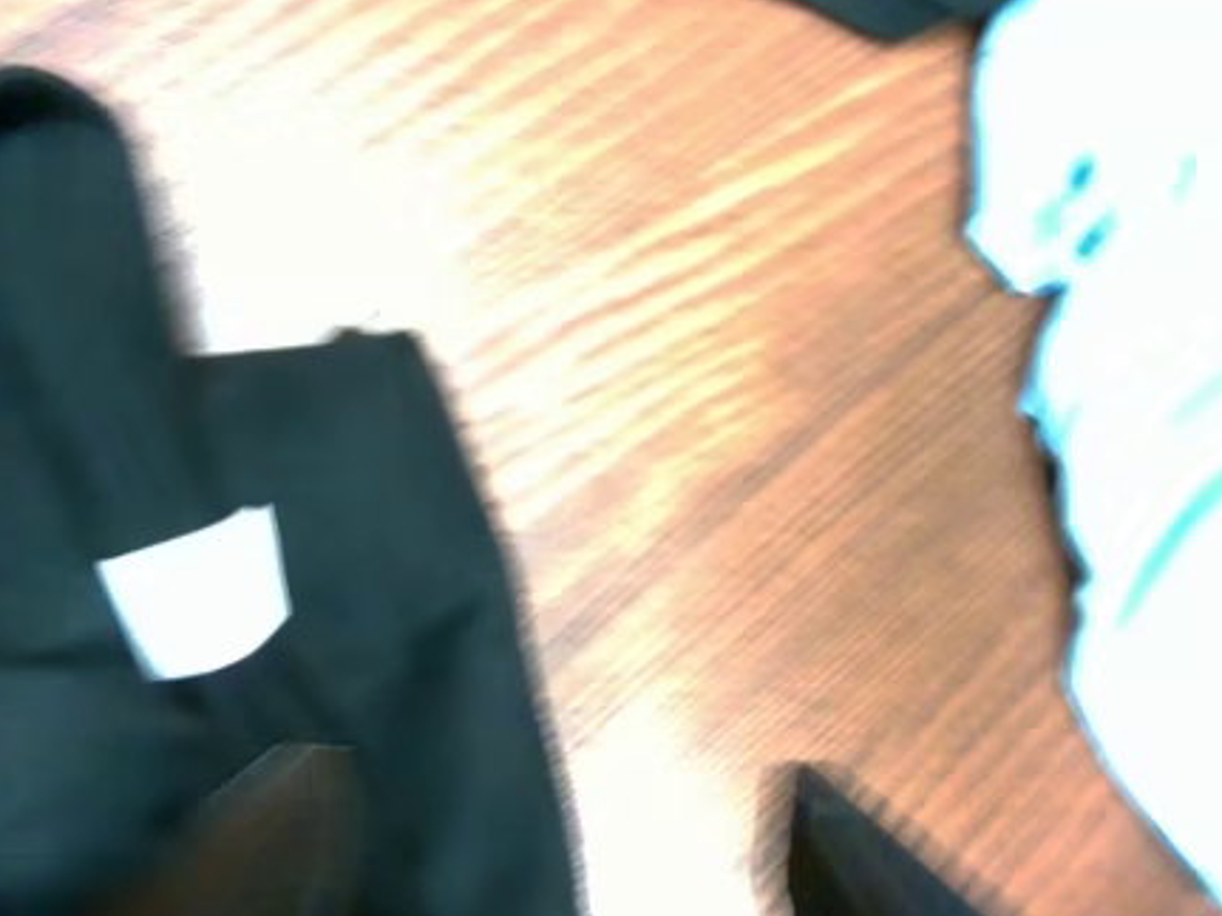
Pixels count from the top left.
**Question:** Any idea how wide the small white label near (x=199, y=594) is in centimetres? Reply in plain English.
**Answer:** Something like 3.1 cm.

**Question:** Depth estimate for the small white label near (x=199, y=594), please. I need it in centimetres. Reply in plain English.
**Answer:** The camera is 17.8 cm from the small white label near (x=199, y=594).

